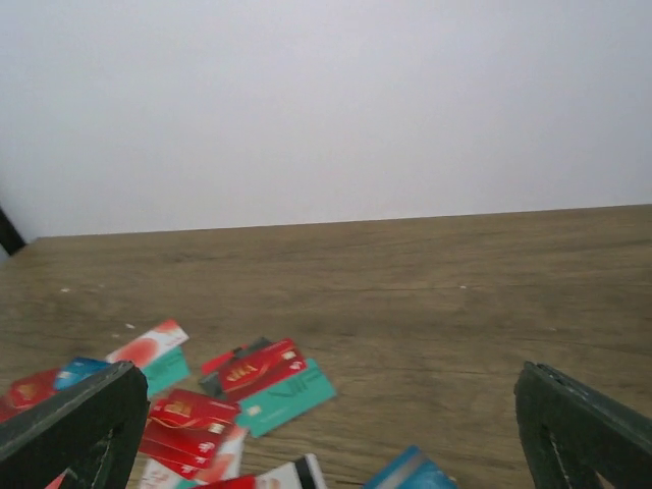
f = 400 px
Comparing the spot at (202, 67) and the spot at (532, 322), the more distant object is the spot at (202, 67).
The distance from the camera to the spot at (595, 423) comes out to 6.8 cm.
The spot at (487, 116) and the spot at (108, 30) sit about 52.2 cm from each other.
Comparing the spot at (227, 42) and the spot at (313, 403), the smaller distance from the camera belongs to the spot at (313, 403).
